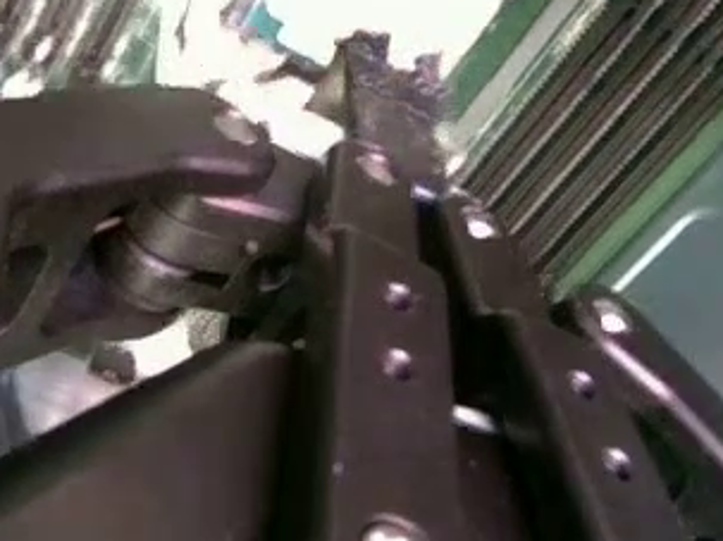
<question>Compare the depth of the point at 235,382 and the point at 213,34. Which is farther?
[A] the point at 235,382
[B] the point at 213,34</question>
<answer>[B] the point at 213,34</answer>
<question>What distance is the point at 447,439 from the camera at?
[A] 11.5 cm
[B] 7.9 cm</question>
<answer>[B] 7.9 cm</answer>
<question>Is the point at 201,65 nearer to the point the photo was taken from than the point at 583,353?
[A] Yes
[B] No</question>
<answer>[B] No</answer>
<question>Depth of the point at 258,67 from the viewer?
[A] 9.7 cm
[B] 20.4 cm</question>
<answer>[B] 20.4 cm</answer>
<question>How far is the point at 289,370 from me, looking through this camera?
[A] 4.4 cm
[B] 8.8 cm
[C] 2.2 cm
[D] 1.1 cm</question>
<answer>[B] 8.8 cm</answer>
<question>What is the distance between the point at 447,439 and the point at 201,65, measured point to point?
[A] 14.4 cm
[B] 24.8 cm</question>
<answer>[A] 14.4 cm</answer>
